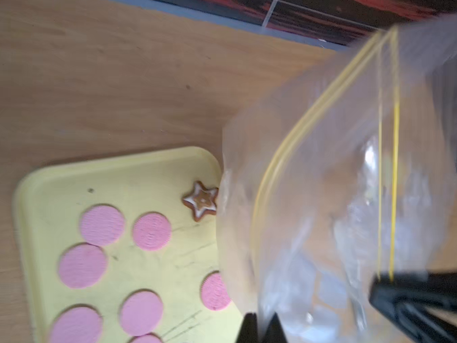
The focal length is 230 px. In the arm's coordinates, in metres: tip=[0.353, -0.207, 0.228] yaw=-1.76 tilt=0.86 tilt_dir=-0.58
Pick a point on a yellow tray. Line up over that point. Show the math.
Yellow tray: at (139, 182)
Spot straight below the gripper: (188, 289)
Error right in the picture ≈ -0.072 m
Error up in the picture ≈ 0.121 m
Picture right, in the arm's axes = (cos(yaw), sin(yaw)) = (cos(-1.76), sin(-1.76)) = (-0.188, -0.982)
Picture up, in the arm's axes = (-sin(yaw), cos(yaw)) = (0.982, -0.188)
Move = error right × picture right + error up × picture up = -0.072 × (-0.188, -0.982) + 0.121 × (0.982, -0.188) = (0.132, 0.048) m
Goal = tip + move = (0.353, -0.207) + (0.132, 0.048) = (0.485, -0.159) m
Distance to move = √(0.132² + 0.048²) = 0.140 m
Lined up already (within 0.02 m)? 0.140 ≥ 0.02, so no
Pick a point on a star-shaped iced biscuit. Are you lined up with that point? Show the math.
Star-shaped iced biscuit: at (200, 201)
Spot straight below the gripper: (188, 289)
Error right in the picture ≈ 0.005 m
Error up in the picture ≈ 0.104 m
Picture right, in the arm's axes = (cos(yaw), sin(yaw)) = (cos(-1.76), sin(-1.76)) = (-0.188, -0.982)
Picture up, in the arm's axes = (-sin(yaw), cos(yaw)) = (0.982, -0.188)
Move = error right × picture right + error up × picture up = 0.005 × (-0.188, -0.982) + 0.104 × (0.982, -0.188) = (0.101, -0.024) m
Goal = tip + move = (0.353, -0.207) + (0.101, -0.024) = (0.454, -0.231) m
Distance to move = √(0.101² + (-0.024)²) = 0.104 m
Lined up (within 0.02 m)? 0.104 ≥ 0.02, so no
